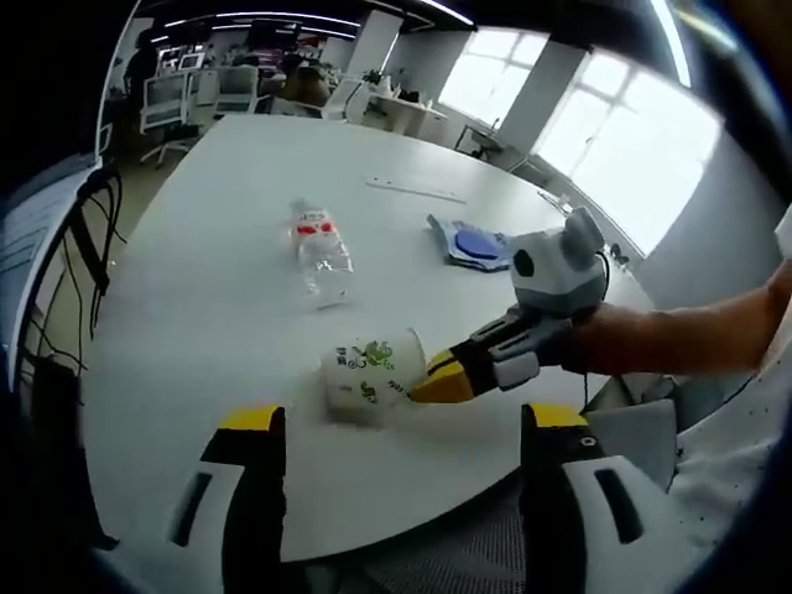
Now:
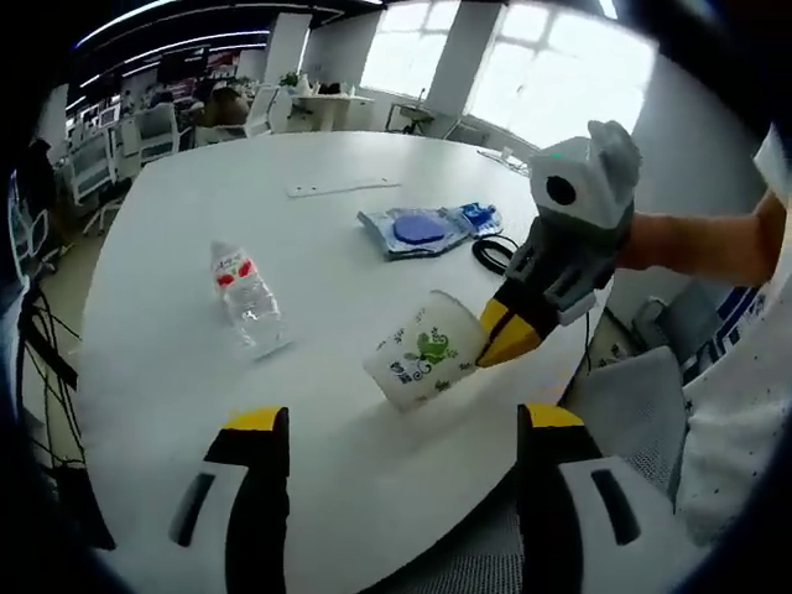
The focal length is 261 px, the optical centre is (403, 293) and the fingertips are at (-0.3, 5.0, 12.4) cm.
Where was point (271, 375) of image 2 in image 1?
[327, 325]
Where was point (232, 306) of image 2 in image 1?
[304, 255]
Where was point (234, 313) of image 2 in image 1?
[306, 262]
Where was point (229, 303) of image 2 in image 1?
[302, 252]
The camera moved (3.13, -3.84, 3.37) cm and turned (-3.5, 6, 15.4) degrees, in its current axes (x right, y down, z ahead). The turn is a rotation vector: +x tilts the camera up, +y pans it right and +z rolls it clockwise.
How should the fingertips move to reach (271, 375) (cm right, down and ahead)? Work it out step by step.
In image 1: (327, 325)
Lens distortion: too large to triangulate
Depth ≈ 22.9 cm
Right of the camera ≈ -13.2 cm
Down from the camera ≈ 8.2 cm
From the fingertips = (right, down, depth) - fingertips = (-13.2, 8.2, 22.9) - (-0.3, 5.0, 12.4) = (-12.9, 3.2, 10.5) cm
Between the fingers? no
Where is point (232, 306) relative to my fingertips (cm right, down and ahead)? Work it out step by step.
In image 1: (304, 255)
Lens distortion: too large to triangulate
Depth ≈ 22.9 cm
Right of the camera ≈ -17.8 cm
Down from the camera ≈ 1.3 cm
From the fingertips = (right, down, depth) - fingertips = (-17.8, 1.3, 22.9) - (-0.3, 5.0, 12.4) = (-17.5, -3.7, 10.5) cm
Between the fingers? no
